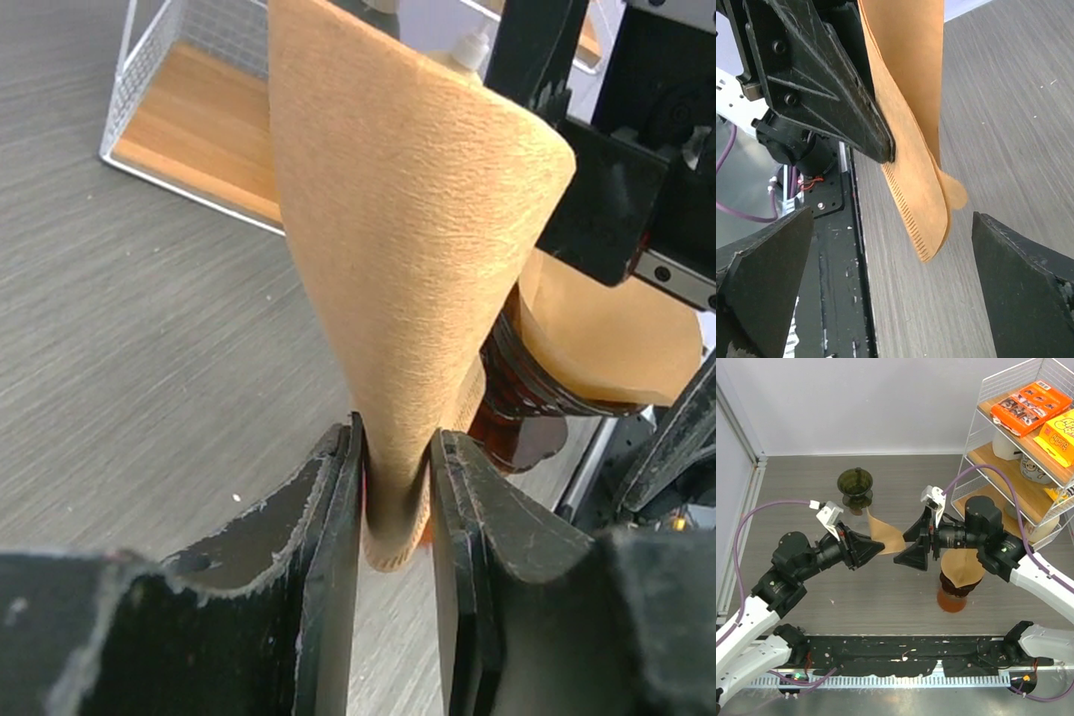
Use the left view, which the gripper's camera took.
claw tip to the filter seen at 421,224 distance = 6.1cm.
